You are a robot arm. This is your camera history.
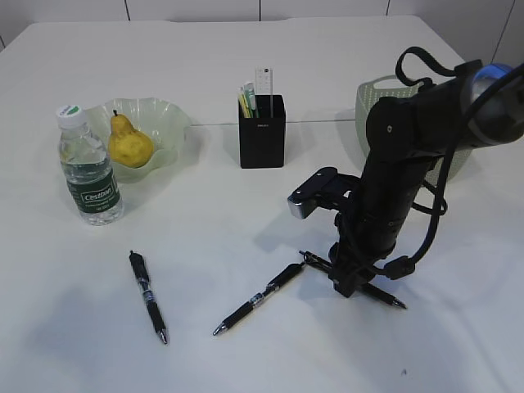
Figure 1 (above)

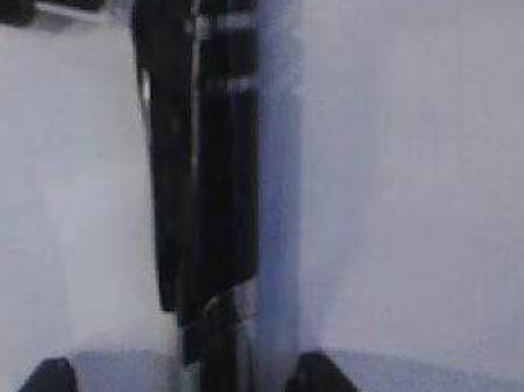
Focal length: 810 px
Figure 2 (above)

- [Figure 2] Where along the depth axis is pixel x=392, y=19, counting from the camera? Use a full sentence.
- Measured from the camera, pixel x=392, y=19 is 109 mm away.
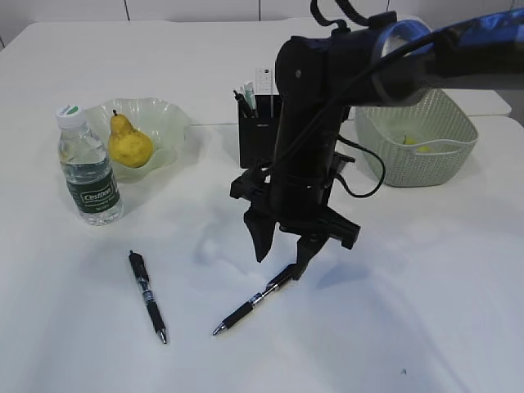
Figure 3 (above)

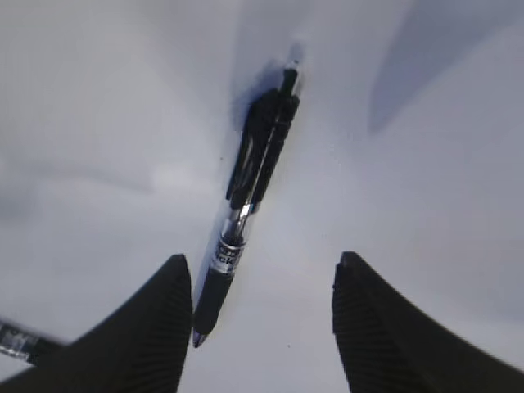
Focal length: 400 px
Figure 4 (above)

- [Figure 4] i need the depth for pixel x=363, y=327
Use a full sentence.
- From where the picture was taken, pixel x=363, y=327 is about 91 mm away.
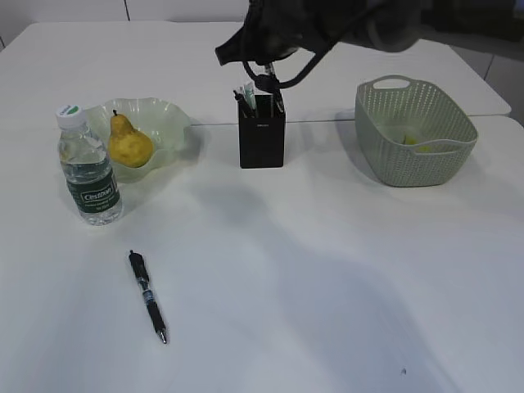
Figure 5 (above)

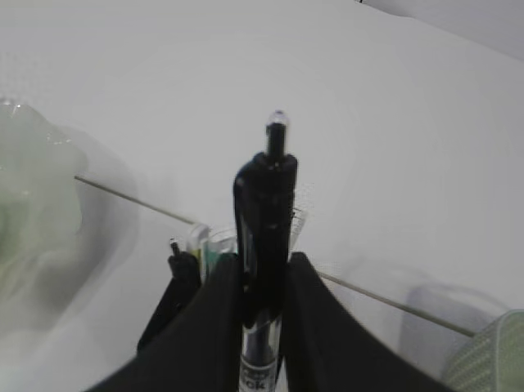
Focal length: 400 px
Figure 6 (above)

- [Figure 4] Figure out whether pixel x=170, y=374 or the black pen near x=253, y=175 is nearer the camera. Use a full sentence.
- Looking at the black pen near x=253, y=175 and pixel x=170, y=374, what sits nearer the lens is pixel x=170, y=374.
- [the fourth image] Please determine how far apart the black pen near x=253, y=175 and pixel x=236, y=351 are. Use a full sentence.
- The distance separating the black pen near x=253, y=175 and pixel x=236, y=351 is roughly 120 mm.
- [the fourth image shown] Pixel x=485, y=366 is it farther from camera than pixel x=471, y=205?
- no
